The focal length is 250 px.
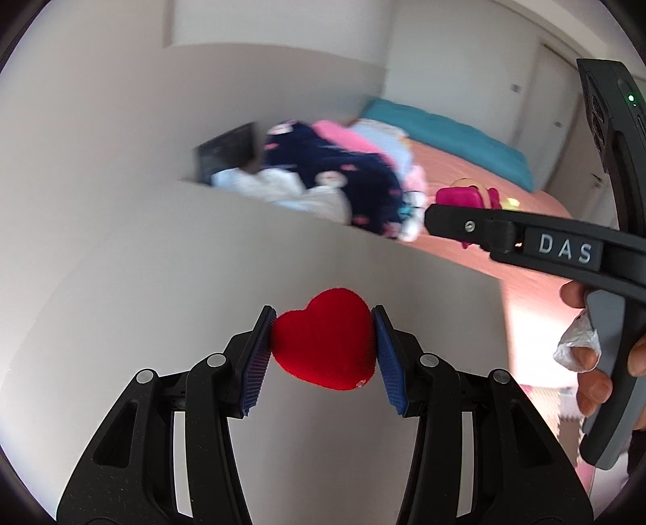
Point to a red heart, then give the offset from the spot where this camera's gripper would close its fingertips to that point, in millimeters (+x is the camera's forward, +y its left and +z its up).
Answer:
(323, 347), offset (-34, 0, -1)

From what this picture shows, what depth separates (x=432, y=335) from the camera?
204 mm

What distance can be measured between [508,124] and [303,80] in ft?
8.98

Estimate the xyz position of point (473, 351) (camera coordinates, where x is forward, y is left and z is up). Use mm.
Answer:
(194, -141, -88)

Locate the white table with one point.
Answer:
[162,283]

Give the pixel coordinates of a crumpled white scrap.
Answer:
(567, 356)

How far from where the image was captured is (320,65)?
0.64 meters

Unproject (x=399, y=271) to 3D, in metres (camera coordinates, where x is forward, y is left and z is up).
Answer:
(0.255, -0.078, -0.013)

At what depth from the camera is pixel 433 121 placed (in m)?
1.48

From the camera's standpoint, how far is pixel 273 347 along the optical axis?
10.3cm

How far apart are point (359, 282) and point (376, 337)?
13.5 centimetres

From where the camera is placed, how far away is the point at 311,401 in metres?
0.16

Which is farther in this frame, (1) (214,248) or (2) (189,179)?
(2) (189,179)

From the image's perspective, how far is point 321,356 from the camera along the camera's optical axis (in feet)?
0.31

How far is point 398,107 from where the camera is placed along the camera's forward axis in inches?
61.22

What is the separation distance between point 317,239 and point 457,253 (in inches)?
24.73

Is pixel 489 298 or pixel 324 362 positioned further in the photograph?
pixel 489 298

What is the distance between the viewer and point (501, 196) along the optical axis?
3.825 ft

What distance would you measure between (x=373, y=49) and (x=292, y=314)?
1.83 meters

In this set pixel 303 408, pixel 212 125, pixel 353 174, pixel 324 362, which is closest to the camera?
pixel 324 362
